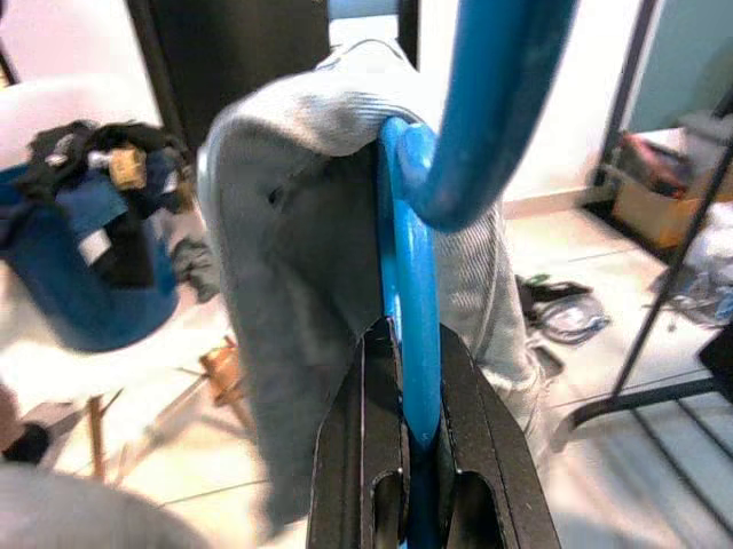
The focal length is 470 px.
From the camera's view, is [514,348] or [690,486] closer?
[514,348]

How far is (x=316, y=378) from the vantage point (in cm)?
13.5

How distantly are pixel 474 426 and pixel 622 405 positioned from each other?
41.16 inches

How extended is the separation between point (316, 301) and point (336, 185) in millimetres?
35

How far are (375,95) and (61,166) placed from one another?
28.47 inches

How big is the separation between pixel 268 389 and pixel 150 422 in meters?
1.18

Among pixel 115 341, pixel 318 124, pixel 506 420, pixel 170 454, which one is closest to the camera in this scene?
pixel 506 420

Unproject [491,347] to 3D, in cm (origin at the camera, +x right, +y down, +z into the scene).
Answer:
(3.4, 2.1, 12.3)

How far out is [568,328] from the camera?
1.26m

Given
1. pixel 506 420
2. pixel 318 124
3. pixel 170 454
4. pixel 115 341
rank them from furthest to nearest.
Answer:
pixel 170 454 → pixel 115 341 → pixel 318 124 → pixel 506 420

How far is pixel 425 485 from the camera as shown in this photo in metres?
0.07

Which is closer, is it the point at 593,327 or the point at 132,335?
the point at 132,335

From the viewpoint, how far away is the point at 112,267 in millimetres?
698

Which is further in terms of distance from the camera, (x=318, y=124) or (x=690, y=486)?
(x=690, y=486)

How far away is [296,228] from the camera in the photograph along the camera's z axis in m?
0.13

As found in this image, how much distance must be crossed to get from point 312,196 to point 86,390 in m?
0.86

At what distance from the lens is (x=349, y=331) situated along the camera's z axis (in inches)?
5.50

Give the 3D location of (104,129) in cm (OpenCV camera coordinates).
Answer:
(-38.3, -20.4, 67.3)

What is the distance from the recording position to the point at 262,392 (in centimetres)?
12.9

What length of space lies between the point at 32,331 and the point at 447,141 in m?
0.99

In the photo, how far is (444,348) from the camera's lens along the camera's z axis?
8.6cm

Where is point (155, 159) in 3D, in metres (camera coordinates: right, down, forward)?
(-0.320, -0.166, 0.697)

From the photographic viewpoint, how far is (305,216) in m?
0.13
